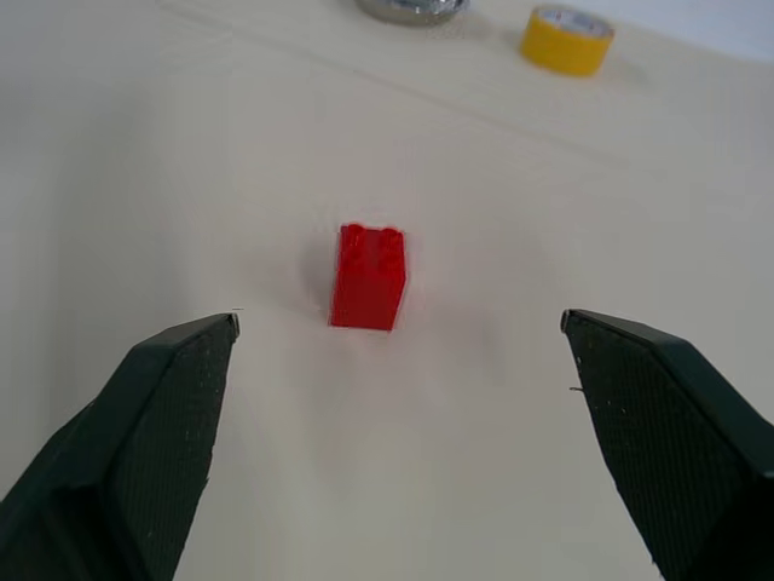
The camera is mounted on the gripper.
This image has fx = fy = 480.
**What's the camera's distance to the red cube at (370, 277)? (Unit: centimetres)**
It's roughly 19.9cm from the lens.

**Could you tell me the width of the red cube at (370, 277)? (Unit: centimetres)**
Approximately 2.9cm.

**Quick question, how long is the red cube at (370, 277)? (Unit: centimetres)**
It measures roughly 4.6cm.

